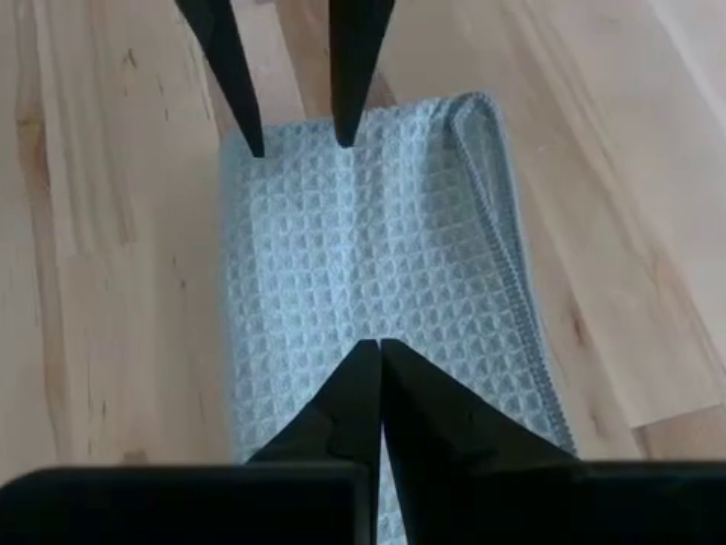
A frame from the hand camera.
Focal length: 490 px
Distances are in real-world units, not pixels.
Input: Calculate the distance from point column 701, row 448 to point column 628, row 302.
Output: 59 millimeters
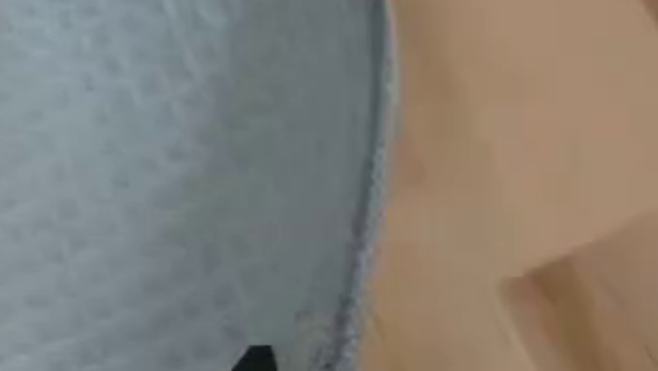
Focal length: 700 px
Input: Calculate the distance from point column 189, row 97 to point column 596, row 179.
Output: 76 millimeters
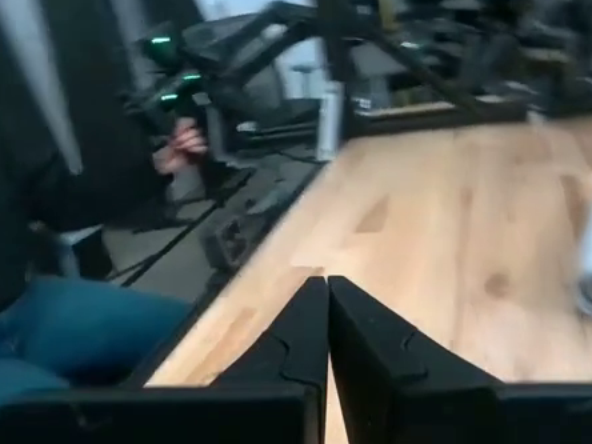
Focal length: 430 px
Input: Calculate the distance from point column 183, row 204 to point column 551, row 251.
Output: 2336 millimeters
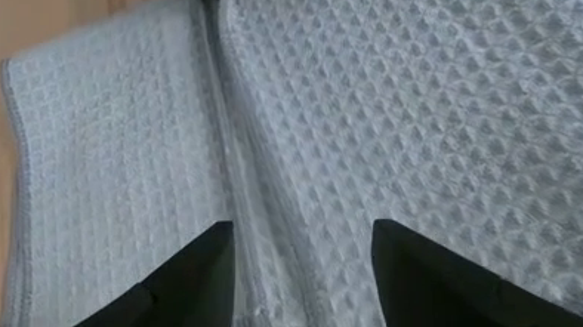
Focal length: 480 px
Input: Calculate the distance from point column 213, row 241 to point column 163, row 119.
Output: 134 millimeters
